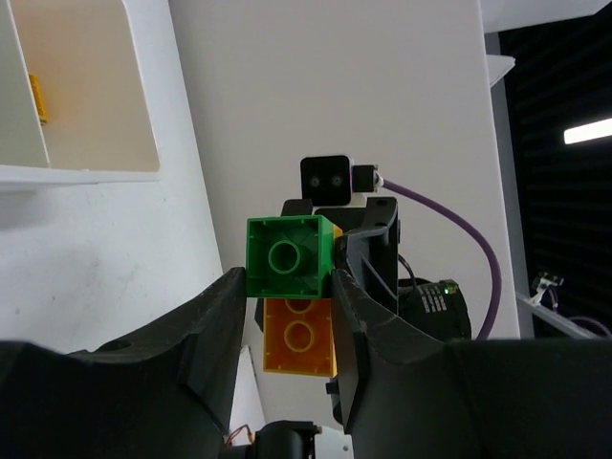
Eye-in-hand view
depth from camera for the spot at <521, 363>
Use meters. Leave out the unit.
0.032
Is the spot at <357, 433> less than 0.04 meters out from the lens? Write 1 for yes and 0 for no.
0
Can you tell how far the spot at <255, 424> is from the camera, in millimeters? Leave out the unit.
721
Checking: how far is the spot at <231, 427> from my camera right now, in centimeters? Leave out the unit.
59.6
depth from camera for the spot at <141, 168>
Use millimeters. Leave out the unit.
288
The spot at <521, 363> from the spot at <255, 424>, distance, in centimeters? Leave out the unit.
78.4
